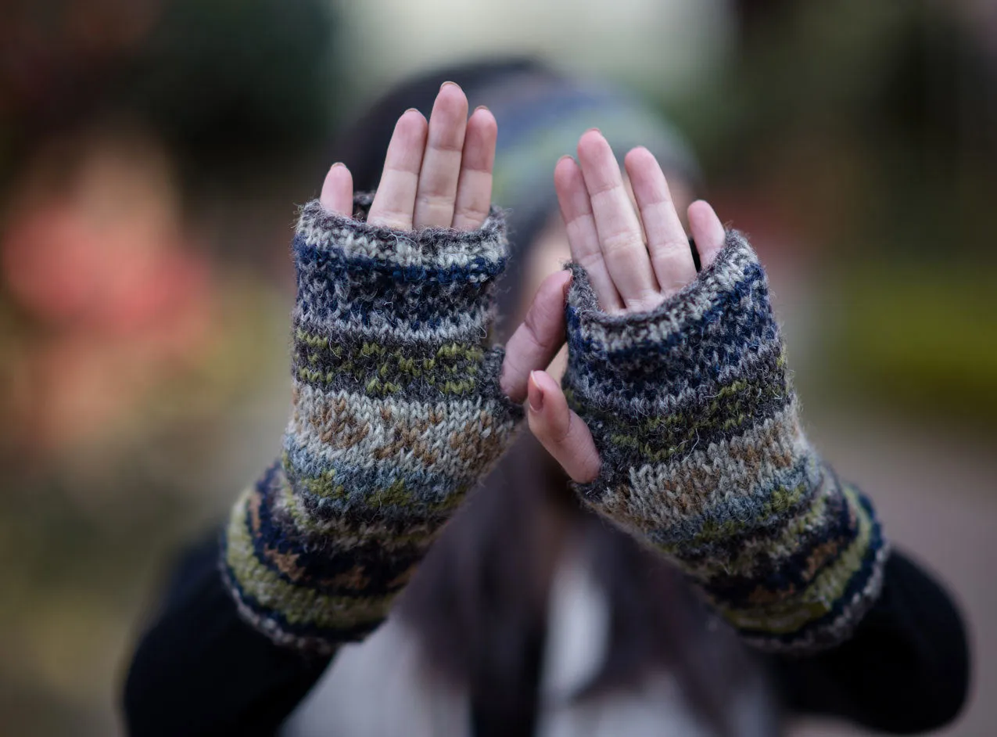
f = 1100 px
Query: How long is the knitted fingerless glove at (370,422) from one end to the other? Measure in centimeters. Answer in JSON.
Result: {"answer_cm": 18.5}
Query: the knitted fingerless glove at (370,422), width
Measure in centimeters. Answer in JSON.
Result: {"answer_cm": 8.7}
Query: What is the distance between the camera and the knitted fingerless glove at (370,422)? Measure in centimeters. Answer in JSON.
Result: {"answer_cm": 46.0}
